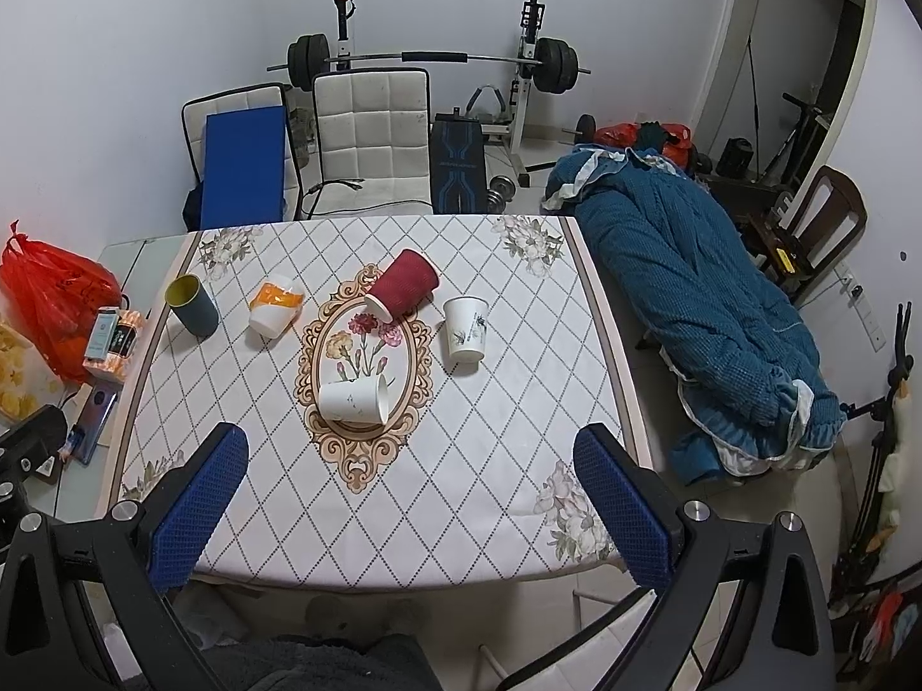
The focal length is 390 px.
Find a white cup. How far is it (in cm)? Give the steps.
Position in the image: (464, 313)
Edge pixels: (466, 296), (466, 362)
Span in the image = 362 - 296 = 66 px
Physical span ≈ 10.0 cm
Distance = focal length * physical span / span in the image = 390 * 10.0 / 66 = 59.1 cm
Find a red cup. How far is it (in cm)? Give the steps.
Position in the image: (407, 281)
Edge pixels: (377, 317), (427, 260)
Span in the image = sqrt((427 - 377)^2 + (317 - 260)^2) = 76 px
Physical span ≈ 12.0 cm
Distance = focal length * physical span / span in the image = 390 * 12.0 / 76 = 61.6 cm
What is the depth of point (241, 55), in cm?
147.4
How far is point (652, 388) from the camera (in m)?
1.278
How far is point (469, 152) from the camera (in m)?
1.920
